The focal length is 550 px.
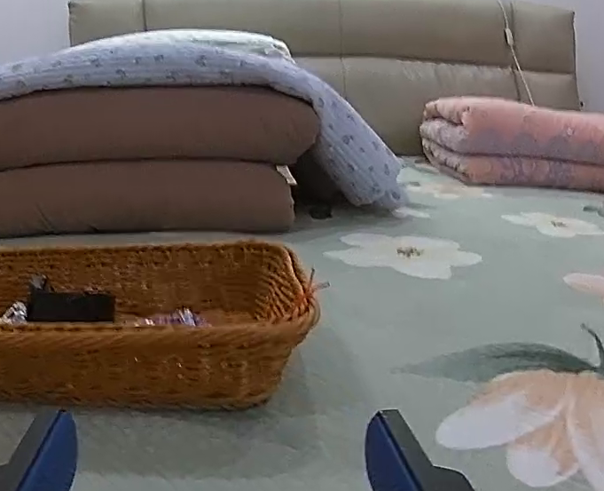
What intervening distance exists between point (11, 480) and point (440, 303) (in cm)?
46.0

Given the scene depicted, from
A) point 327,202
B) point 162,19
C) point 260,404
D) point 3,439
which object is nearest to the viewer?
point 3,439

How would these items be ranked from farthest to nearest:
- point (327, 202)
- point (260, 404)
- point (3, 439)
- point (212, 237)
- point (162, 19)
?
point (162, 19) > point (327, 202) > point (212, 237) > point (260, 404) > point (3, 439)

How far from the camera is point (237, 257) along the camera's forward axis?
450 mm

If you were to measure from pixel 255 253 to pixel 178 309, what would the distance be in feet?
0.26

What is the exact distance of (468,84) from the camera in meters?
1.82

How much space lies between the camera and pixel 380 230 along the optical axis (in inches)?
31.53

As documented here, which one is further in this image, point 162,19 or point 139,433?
point 162,19

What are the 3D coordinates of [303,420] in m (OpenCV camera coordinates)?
(0.003, 0.101, 0.307)

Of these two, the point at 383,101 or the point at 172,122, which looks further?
the point at 383,101

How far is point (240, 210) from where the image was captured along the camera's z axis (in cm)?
77.0

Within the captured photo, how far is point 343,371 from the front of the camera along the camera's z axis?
368 mm

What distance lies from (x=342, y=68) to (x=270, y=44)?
527 mm

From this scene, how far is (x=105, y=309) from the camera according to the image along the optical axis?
36.0 cm

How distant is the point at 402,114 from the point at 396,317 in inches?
57.17

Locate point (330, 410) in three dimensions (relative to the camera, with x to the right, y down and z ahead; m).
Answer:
(0.019, 0.099, 0.318)

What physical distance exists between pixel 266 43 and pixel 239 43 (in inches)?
3.36

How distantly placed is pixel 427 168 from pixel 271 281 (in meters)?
1.30

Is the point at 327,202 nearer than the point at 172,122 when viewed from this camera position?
No

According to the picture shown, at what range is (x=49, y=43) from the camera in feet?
6.16

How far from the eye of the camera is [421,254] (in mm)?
668

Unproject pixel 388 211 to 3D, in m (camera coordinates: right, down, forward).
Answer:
(0.151, -0.058, 0.933)

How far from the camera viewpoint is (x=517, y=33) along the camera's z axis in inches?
71.42
